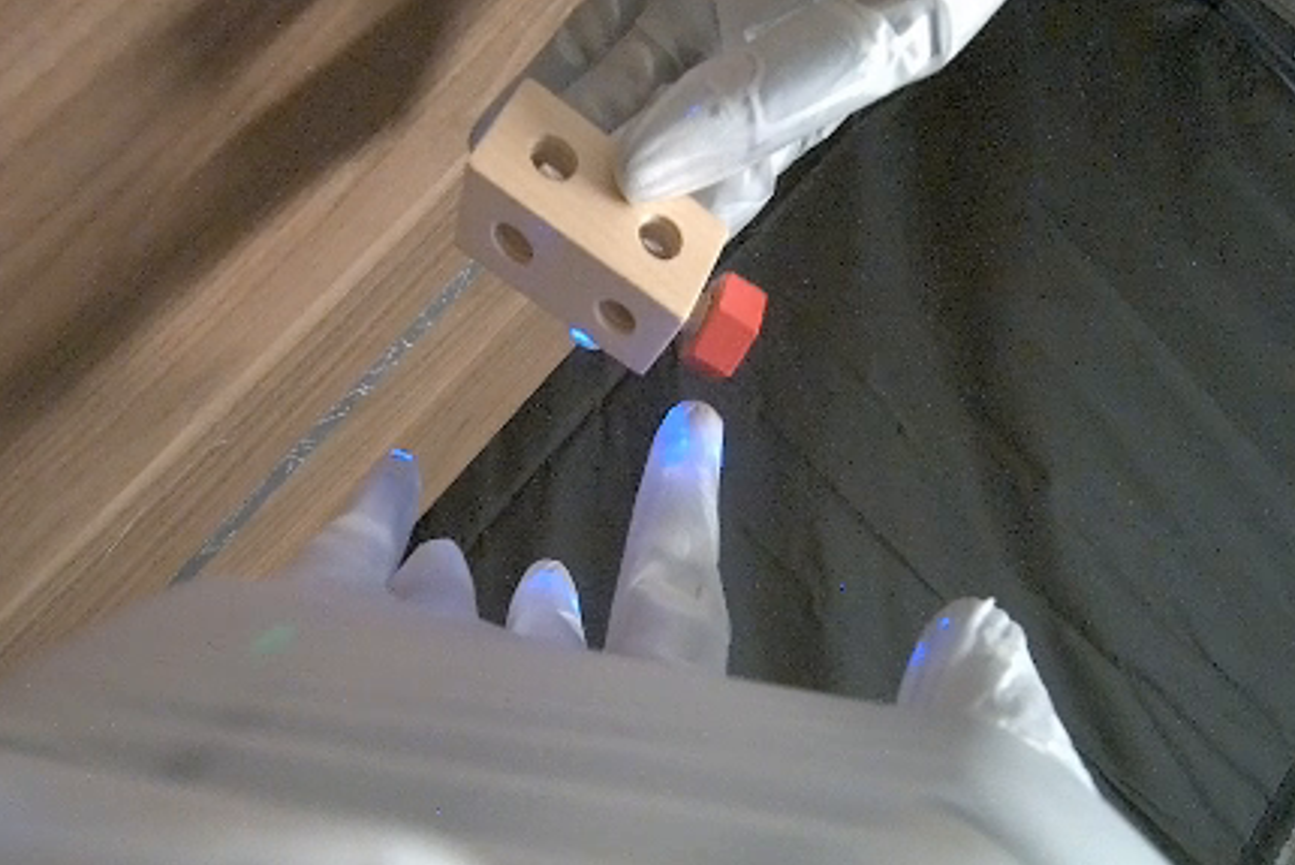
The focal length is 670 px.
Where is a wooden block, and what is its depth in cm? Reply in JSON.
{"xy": [603, 257], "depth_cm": 16.6}
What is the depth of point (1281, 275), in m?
0.744
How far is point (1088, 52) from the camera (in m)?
0.767
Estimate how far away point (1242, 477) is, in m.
0.707
